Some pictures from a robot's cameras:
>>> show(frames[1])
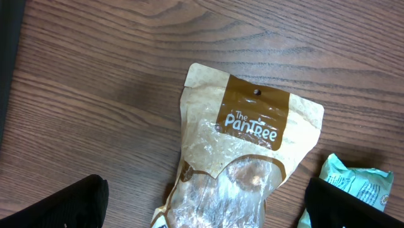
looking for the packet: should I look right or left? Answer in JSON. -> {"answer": "right"}
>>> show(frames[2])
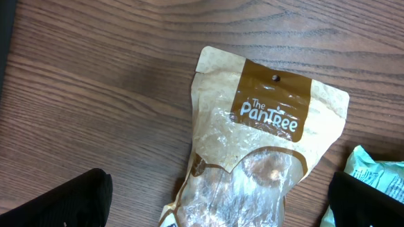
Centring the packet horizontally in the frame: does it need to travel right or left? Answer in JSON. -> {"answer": "left"}
